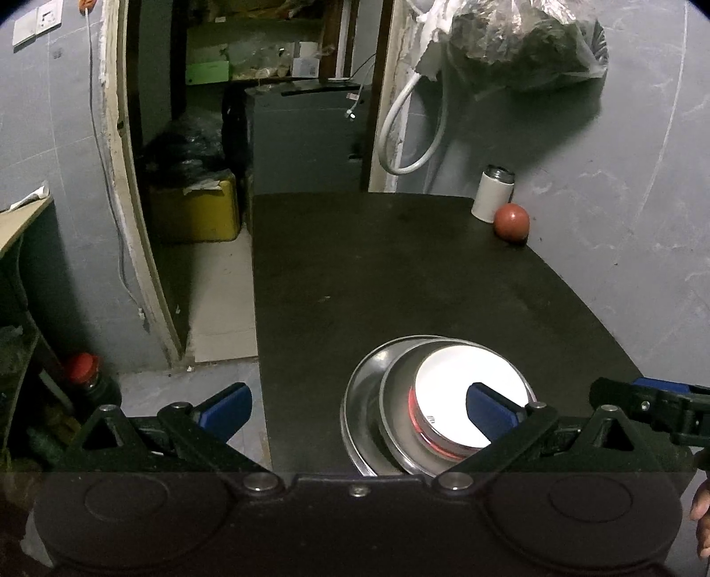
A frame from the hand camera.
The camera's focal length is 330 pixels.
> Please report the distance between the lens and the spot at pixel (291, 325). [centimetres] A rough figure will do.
Around 35 cm.
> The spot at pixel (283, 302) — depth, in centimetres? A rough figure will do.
Around 37 cm.
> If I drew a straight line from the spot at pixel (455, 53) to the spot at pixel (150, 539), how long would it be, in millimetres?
Around 639 mm.
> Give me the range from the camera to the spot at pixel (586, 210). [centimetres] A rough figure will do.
Around 43 cm.
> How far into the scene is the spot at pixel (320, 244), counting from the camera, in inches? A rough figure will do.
Around 19 in.
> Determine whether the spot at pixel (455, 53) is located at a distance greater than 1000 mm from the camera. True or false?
False.
